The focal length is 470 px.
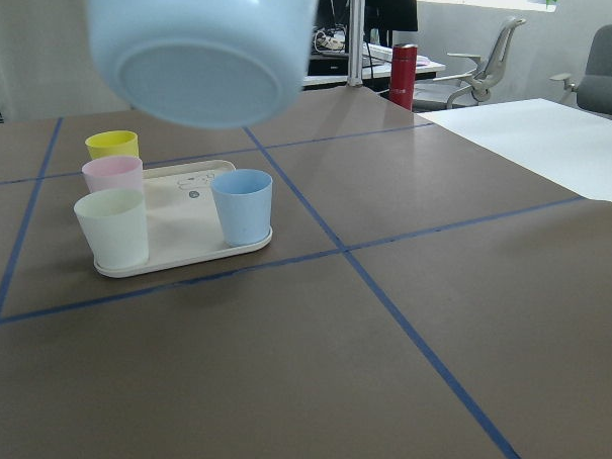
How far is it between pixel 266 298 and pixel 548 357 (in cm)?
28.1

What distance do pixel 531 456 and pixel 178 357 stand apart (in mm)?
304

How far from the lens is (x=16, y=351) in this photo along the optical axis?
0.45m

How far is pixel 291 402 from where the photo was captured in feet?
1.28

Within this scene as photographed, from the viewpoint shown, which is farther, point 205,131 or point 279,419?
point 205,131

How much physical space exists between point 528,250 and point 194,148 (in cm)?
63.7

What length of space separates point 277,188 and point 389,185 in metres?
0.18

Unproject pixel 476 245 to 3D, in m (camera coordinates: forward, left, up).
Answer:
(0.597, -0.218, -0.020)

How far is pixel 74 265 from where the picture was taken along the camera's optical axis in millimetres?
575

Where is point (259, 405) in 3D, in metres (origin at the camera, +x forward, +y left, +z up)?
(0.388, 0.039, -0.147)

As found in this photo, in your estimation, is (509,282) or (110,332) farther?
(509,282)

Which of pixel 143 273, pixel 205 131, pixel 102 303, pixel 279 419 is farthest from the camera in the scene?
pixel 205 131

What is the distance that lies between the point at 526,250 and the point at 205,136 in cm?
66.8

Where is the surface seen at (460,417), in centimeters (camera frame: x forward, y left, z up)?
(37.4, -12.4, -15.0)

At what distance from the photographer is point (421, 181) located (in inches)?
30.37

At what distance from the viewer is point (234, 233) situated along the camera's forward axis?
23.03 inches

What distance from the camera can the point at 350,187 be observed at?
2.485 ft

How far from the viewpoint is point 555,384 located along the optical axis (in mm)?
401

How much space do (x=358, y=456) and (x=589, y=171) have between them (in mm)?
972

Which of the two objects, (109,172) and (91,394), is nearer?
(91,394)

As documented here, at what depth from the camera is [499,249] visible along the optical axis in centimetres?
58.9

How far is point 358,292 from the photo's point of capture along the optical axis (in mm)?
517

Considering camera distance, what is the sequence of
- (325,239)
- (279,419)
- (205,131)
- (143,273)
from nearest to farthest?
(279,419)
(143,273)
(325,239)
(205,131)
